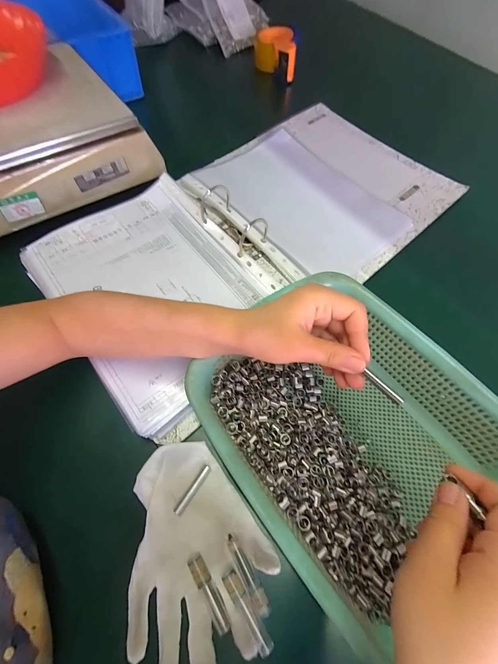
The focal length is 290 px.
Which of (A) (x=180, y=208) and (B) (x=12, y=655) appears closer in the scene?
(B) (x=12, y=655)

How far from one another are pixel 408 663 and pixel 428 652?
0.012 meters

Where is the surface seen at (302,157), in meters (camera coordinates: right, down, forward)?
(0.093, -0.304, 0.499)

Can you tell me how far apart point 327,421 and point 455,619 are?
173mm

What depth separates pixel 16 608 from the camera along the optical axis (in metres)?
0.196

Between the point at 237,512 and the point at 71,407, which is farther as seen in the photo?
the point at 71,407

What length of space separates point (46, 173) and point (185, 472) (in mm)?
399

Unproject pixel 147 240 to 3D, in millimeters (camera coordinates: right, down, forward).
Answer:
(-143, -129, 402)

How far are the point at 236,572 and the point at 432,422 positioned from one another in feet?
0.811

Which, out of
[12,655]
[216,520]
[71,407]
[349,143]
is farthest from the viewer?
[349,143]

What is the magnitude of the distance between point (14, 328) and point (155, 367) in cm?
12.9

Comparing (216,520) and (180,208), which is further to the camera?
(180,208)

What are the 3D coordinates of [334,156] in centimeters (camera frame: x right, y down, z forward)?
(17.0, -35.1, 57.3)

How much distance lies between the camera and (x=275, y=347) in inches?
8.46

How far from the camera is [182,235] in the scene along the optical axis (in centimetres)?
41.2

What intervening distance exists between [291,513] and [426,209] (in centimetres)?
49.0

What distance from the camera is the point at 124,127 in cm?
37.4

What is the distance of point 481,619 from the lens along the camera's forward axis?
132mm

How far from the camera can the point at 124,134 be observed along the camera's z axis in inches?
14.96

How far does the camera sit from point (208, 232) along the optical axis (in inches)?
16.14

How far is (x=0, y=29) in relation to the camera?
0.365m

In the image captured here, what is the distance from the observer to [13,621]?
0.624ft

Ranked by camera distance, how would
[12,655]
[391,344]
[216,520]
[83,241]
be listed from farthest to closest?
[83,241], [391,344], [216,520], [12,655]
